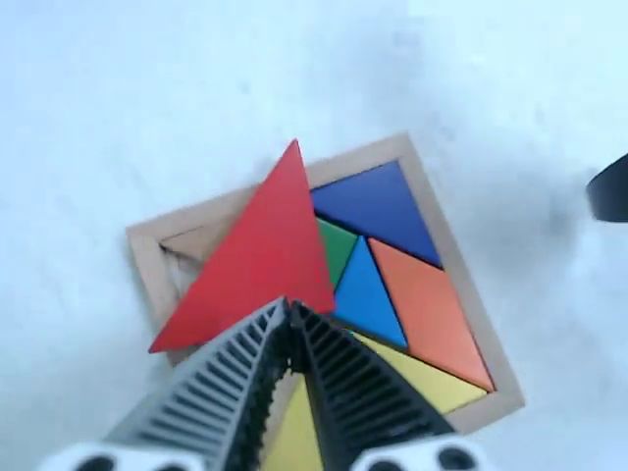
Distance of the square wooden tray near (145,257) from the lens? Roughly 169 millimeters.
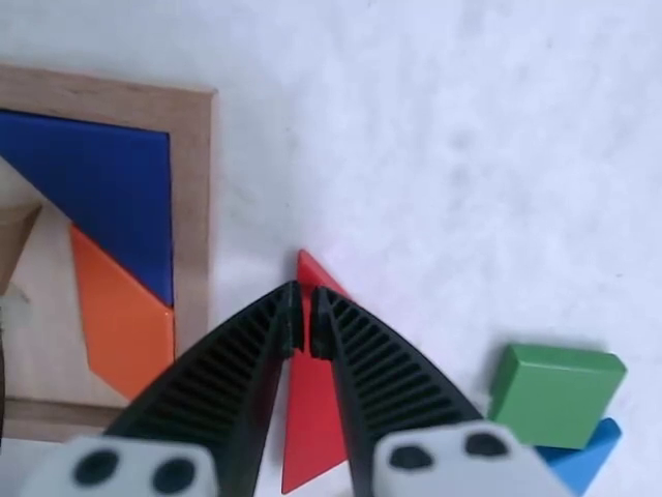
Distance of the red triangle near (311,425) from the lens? Roughly 150 millimeters.
